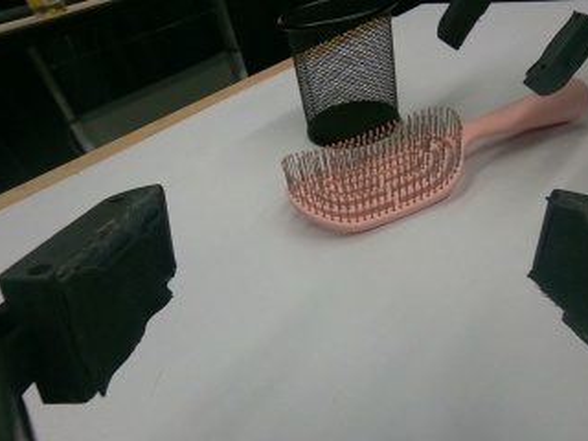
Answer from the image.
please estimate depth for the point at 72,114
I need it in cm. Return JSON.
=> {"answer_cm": 151.6}
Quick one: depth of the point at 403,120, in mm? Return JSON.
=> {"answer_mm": 346}
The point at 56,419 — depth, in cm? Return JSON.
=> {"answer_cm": 18.9}
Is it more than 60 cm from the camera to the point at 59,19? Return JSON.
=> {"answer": true}
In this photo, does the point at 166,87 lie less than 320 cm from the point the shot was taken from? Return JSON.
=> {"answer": true}
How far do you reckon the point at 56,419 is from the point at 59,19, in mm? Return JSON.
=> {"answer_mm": 1051}
